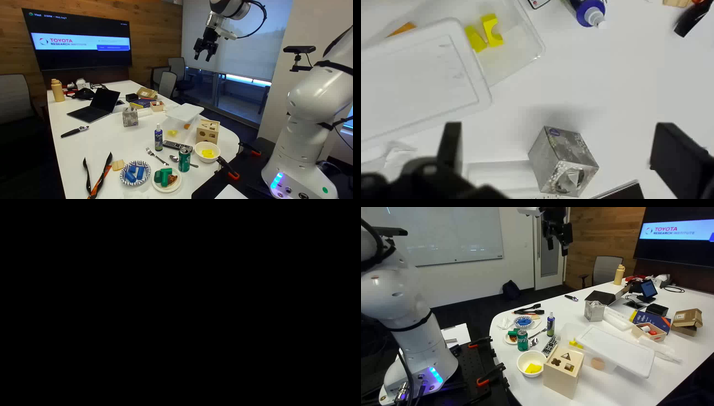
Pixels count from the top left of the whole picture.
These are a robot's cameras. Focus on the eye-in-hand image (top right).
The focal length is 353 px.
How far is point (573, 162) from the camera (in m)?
0.83
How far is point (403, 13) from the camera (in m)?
0.71
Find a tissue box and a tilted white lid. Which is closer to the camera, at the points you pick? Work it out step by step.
Tissue box: pixel (564, 160), depth ≈ 82.3 cm
Tilted white lid: pixel (391, 85), depth ≈ 65.5 cm
Compare the depths: 65.5 < 82.3
Closer to the camera: tilted white lid
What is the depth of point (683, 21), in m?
0.80
